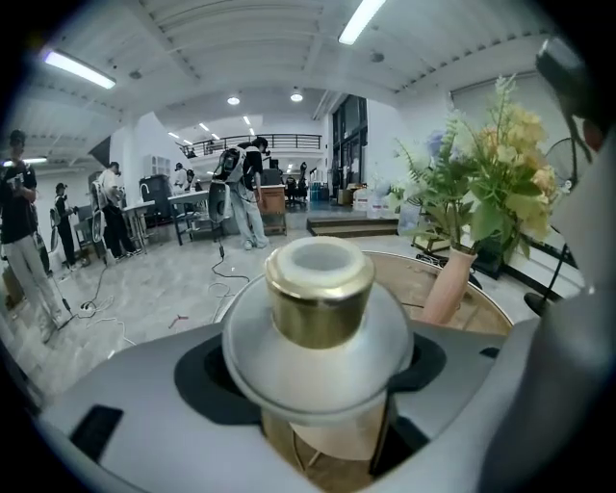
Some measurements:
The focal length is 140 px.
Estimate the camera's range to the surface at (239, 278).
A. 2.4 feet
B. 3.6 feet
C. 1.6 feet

B.

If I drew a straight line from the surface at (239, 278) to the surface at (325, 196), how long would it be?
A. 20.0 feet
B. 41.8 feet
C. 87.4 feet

A.

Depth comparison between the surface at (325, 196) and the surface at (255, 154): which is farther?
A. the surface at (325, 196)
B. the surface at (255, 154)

A.

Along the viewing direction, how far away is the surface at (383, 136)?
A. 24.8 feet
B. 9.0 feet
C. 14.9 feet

B.

